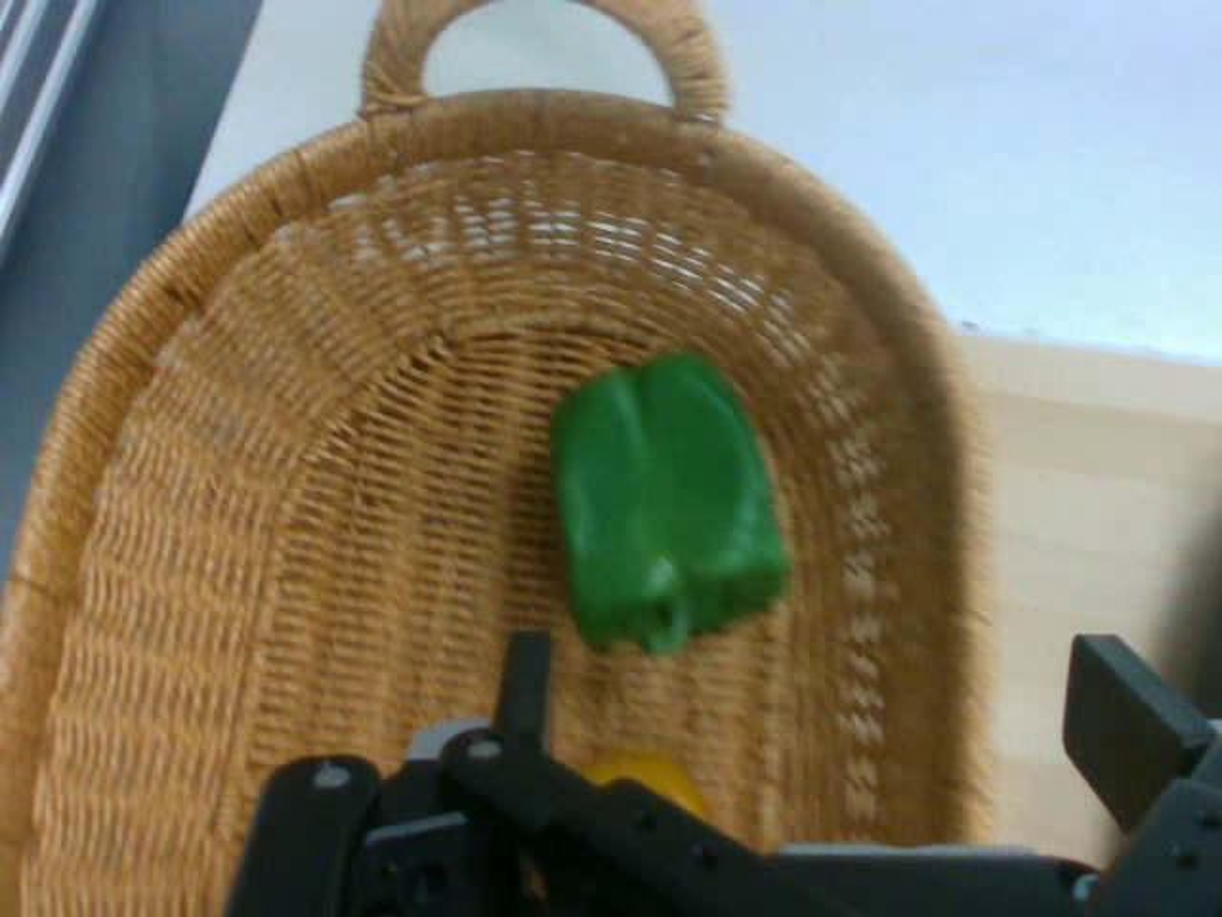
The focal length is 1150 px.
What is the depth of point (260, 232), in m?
0.355
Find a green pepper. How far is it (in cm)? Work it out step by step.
Position in the image: (665, 503)
Edges: (628, 367), (693, 636)
Size in the image = sqrt((693 - 628)**2 + (636 - 367)**2) = 277 px
Physical size ~ 8.1 cm
Distance from the camera = focal length * physical size / size in the image = 1150 * 8.1 / 277 = 33.6 cm
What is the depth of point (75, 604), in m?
0.336
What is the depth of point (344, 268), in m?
0.382
